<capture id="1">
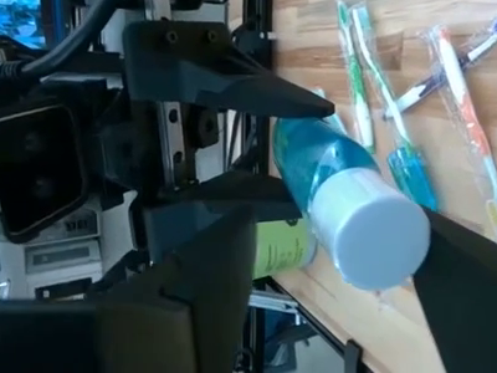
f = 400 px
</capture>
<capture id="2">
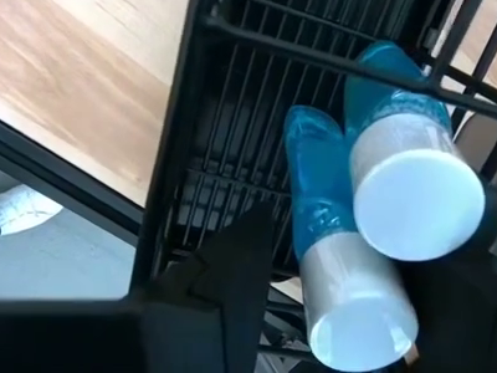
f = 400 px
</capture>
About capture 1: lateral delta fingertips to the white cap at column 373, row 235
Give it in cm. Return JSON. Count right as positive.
{"right_cm": 0.7}

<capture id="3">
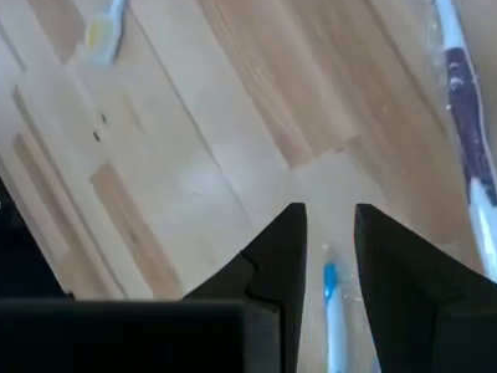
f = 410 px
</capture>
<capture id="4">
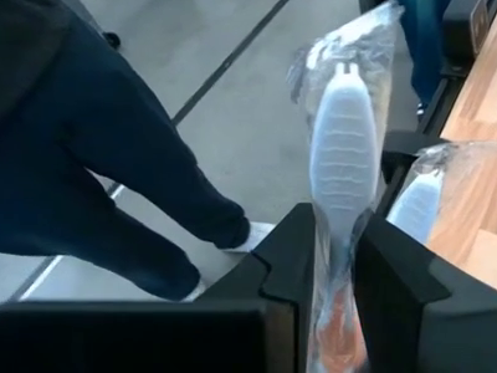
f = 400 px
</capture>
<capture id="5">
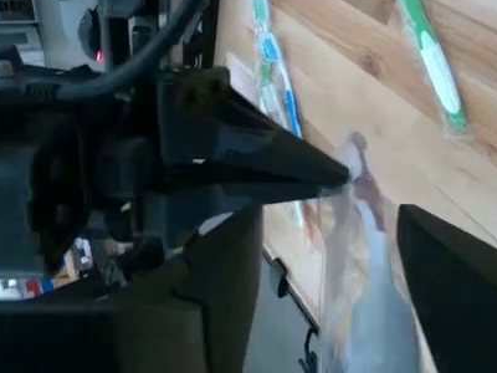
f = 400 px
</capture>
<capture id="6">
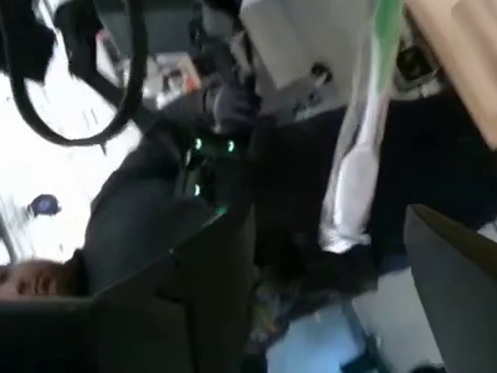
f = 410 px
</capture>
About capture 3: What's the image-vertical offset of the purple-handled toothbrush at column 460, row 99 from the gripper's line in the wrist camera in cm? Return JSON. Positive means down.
{"down_cm": -2.0}

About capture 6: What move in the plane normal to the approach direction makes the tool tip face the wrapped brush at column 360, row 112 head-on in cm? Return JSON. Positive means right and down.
{"right_cm": 1.7, "down_cm": -1.4}

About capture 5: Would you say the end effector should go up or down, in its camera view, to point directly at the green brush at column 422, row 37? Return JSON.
{"result": "up"}

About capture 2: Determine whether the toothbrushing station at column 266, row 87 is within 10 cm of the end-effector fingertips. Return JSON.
{"result": true}

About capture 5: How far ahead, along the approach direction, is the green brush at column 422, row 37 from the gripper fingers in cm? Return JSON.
{"result_cm": 20.5}

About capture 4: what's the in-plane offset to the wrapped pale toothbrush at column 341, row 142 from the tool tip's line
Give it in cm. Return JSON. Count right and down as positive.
{"right_cm": 0.0, "down_cm": -2.7}

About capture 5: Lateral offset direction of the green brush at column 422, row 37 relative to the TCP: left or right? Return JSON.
{"result": "right"}

